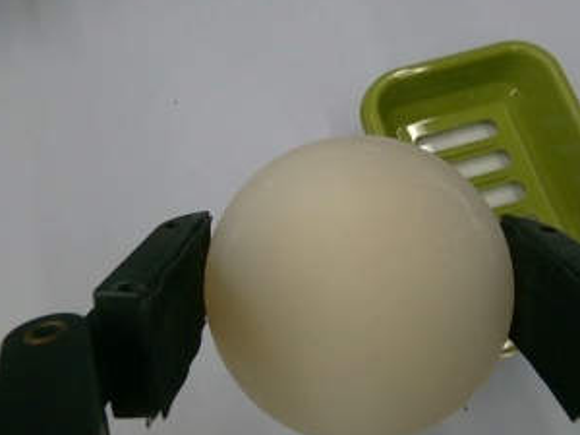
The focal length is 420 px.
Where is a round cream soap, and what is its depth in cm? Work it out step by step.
Position in the image: (360, 273)
Edges: (205, 287), (511, 287)
Size in pixels = 511 − 205 = 306 px
Physical size ≈ 6.1 cm
Depth = focal length × physical size ÷ size in pixels = 420 × 6.1 ÷ 306 = 8.4 cm
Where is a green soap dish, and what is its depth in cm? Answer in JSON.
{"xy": [480, 105], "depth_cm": 21.1}
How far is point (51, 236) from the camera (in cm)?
21.5
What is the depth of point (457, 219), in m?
0.081
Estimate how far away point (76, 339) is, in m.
0.062
